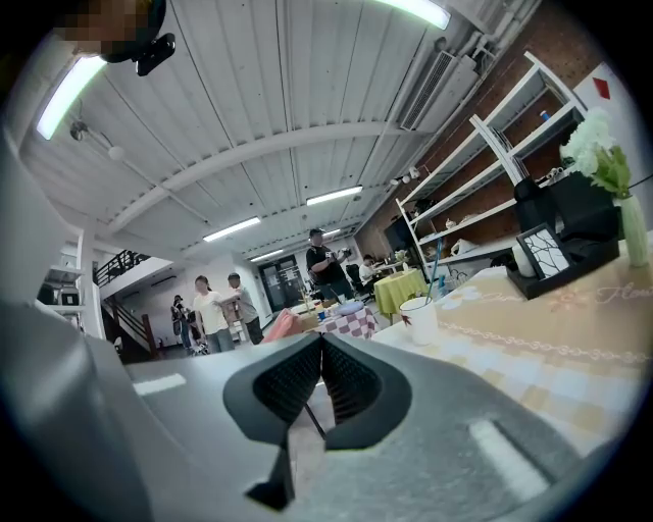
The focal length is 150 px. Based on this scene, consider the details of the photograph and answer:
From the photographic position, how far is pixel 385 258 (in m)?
4.882

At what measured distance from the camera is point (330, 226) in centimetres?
513.4

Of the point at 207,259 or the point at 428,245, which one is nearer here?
the point at 428,245

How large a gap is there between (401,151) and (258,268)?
5.169 meters

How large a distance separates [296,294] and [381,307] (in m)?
3.401

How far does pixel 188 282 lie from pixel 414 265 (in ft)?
20.950

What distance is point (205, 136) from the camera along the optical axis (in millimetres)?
1213

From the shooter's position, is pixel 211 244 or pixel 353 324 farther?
pixel 211 244

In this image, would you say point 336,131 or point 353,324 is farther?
point 336,131

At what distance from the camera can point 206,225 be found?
2836 mm

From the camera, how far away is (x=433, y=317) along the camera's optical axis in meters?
0.269

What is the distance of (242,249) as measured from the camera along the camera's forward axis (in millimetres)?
4602

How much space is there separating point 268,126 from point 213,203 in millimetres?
1662

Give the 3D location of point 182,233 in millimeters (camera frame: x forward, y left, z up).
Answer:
(2659, 3051, 500)

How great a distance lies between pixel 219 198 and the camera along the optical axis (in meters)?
2.292

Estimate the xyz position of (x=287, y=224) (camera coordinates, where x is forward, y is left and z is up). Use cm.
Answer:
(431.9, 100.7, 92.5)

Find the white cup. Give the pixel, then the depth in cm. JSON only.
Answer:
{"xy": [418, 320], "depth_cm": 27.1}

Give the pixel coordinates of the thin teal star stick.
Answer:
(436, 263)

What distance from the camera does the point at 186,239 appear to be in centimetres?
291.3
